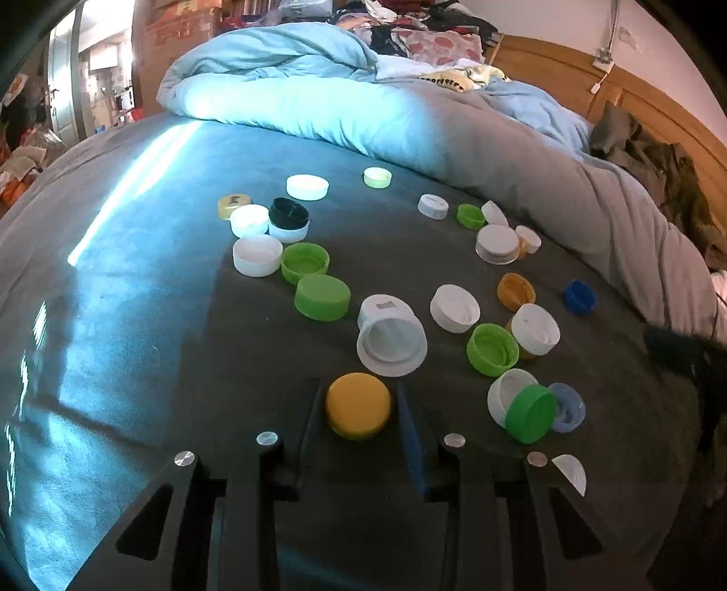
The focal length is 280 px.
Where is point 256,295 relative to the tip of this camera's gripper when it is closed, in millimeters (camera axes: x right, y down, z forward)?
(-58, -45, 19)

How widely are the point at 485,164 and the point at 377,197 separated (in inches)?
5.32

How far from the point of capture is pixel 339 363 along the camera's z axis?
0.430 ft

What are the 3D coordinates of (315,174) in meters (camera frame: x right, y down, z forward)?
(-0.047, -0.151, 0.273)

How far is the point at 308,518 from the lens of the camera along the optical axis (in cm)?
8.4

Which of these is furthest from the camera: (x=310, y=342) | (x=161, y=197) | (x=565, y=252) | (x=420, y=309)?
(x=565, y=252)

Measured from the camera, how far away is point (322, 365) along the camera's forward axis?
12.9 centimetres

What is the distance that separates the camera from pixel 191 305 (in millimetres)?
138

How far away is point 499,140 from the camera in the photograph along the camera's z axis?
24.1cm

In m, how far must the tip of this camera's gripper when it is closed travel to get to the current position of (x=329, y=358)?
0.019

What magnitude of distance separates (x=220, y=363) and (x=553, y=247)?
31.5 centimetres

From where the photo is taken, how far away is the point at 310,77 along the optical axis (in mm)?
348

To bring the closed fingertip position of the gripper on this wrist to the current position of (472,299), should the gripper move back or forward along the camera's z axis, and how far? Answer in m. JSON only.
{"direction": "forward", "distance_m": 0.031}

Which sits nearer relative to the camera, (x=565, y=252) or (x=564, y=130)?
(x=565, y=252)

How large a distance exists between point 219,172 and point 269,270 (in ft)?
0.634

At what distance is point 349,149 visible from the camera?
34.4 cm

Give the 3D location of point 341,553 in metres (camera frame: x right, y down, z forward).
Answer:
(-0.006, 0.090, 0.076)

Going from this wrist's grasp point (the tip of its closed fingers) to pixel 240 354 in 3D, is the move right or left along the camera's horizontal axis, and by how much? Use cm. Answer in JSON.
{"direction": "left", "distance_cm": 5.7}

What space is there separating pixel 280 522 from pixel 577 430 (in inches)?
6.41

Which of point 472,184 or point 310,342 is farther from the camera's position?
point 472,184

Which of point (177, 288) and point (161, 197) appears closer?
point (177, 288)

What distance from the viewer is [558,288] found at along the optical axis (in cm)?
19.8

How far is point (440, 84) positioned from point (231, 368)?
846mm

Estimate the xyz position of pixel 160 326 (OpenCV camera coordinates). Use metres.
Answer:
(-0.110, 0.007, 0.126)

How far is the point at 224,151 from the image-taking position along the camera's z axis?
1.005ft

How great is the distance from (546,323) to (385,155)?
0.290 metres

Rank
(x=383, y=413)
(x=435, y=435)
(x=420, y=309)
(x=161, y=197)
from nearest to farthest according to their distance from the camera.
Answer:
(x=435, y=435) < (x=383, y=413) < (x=420, y=309) < (x=161, y=197)
